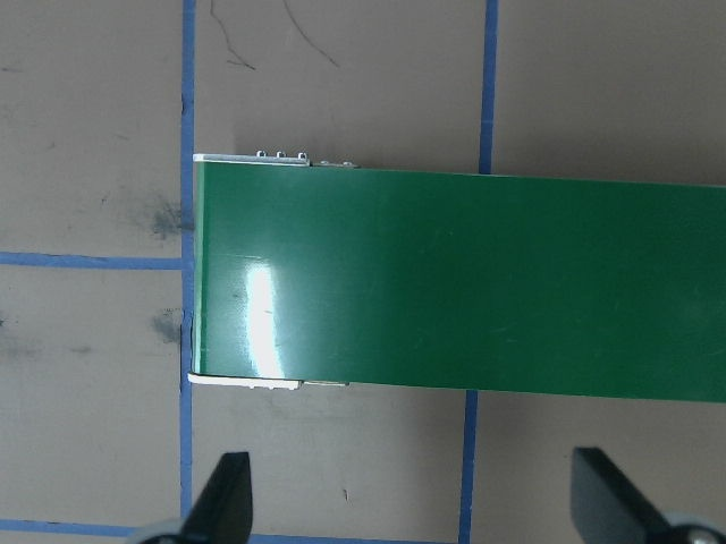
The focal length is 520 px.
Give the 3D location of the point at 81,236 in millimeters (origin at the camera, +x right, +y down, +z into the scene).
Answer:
(-239, -27, 435)

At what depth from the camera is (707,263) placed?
1.167 feet

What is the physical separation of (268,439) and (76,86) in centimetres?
33.1

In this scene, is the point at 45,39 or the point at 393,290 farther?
the point at 45,39

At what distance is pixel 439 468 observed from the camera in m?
0.44

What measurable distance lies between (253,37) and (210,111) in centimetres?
6.8

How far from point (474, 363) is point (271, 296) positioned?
0.15 m

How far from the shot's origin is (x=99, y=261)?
436mm

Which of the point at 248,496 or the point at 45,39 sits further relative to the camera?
the point at 45,39

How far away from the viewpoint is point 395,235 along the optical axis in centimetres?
36.0

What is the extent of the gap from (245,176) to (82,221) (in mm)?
173

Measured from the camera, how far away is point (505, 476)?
0.44 m

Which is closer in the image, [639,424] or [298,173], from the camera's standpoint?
[298,173]

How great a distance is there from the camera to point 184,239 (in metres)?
0.43

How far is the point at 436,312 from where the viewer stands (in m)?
0.36

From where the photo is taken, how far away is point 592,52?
0.41m

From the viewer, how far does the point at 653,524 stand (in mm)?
109

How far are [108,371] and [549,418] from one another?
37.3 centimetres

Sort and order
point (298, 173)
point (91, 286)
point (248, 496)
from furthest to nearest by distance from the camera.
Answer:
point (91, 286) → point (298, 173) → point (248, 496)

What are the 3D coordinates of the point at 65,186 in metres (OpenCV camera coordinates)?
(-0.251, -0.068, 0.432)

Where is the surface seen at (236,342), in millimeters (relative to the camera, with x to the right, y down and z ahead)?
(-93, 52, 366)

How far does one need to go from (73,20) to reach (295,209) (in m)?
0.25

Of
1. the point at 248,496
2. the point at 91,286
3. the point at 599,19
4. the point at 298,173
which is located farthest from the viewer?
the point at 91,286
